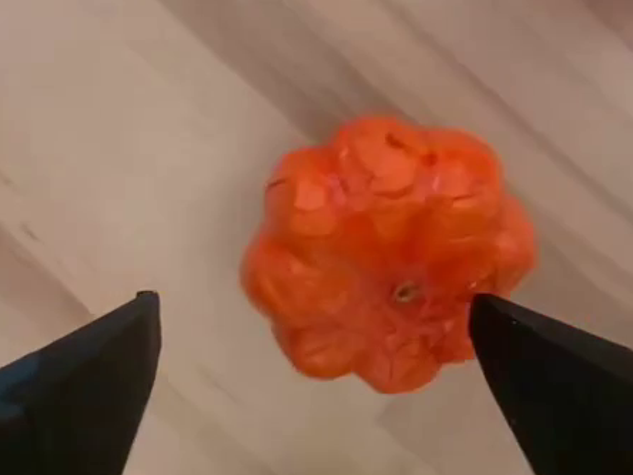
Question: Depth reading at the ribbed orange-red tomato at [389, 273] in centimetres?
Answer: Approx. 11 cm

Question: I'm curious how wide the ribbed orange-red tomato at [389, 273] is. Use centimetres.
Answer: Approx. 7 cm

